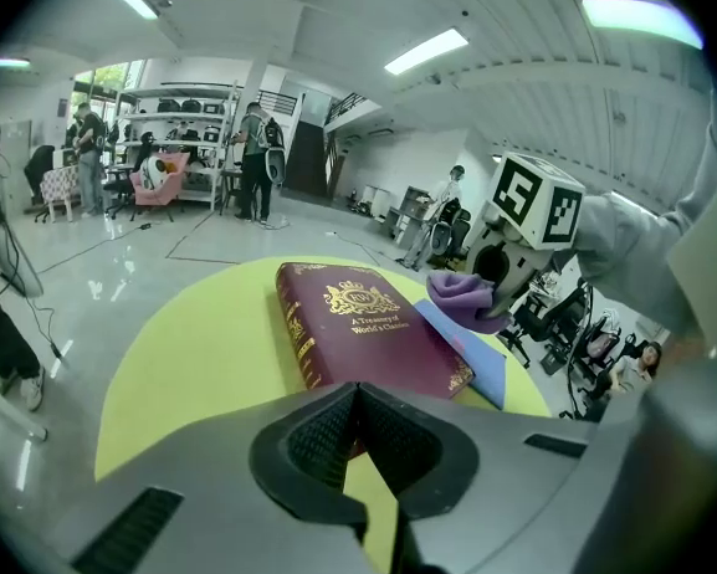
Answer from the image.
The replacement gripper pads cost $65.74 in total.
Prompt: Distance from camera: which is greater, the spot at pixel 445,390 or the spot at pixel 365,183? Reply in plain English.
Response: The spot at pixel 365,183.

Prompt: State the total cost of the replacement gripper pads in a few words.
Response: $65.74 in total

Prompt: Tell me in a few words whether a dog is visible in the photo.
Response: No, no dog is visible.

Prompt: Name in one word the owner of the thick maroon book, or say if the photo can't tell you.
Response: Unknown

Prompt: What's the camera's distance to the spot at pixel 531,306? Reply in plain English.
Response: Roughly 192.3cm from the viewpoint.

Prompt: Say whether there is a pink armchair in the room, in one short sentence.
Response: Yes, there is a pink armchair in the room.

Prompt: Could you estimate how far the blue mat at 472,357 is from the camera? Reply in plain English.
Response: I'd estimate 28.8cm.

